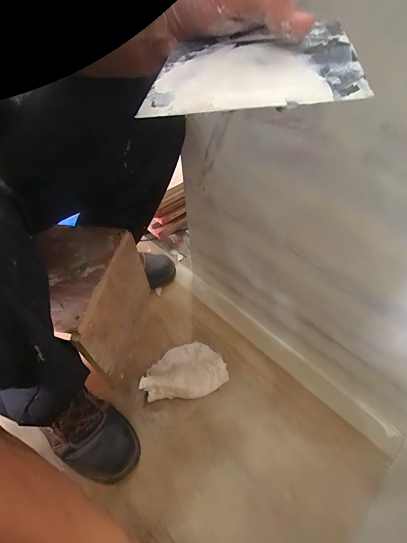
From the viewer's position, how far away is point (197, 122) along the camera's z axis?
1.521 feet

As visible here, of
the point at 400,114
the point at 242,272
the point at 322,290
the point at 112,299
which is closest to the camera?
the point at 400,114

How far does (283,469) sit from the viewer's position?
498mm

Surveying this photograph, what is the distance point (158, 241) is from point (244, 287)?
0.399m

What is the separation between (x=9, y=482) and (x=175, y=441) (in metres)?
0.290

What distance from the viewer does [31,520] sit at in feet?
0.922

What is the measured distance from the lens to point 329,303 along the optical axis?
474mm

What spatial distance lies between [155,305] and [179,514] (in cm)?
40.3

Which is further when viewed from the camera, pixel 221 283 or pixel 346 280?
pixel 221 283

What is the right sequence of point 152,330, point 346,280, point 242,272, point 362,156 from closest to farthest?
point 362,156 → point 346,280 → point 242,272 → point 152,330

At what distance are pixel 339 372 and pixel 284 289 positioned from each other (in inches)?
7.55

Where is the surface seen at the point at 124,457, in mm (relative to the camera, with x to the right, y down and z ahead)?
(-126, 299, 475)

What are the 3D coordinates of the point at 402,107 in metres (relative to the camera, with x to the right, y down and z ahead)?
(0.180, -0.148, 0.267)

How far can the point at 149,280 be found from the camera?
72.2 centimetres

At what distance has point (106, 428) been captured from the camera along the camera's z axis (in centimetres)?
49.1

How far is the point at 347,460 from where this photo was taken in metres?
0.501

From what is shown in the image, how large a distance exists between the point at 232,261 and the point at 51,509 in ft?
1.512

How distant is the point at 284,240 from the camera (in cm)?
46.2

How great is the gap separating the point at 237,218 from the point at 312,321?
22.9 centimetres

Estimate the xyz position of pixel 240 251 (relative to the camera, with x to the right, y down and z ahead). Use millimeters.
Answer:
(71, -39, 570)

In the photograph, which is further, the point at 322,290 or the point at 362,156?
the point at 322,290

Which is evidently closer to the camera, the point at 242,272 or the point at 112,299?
the point at 112,299

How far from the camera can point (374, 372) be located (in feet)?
1.602
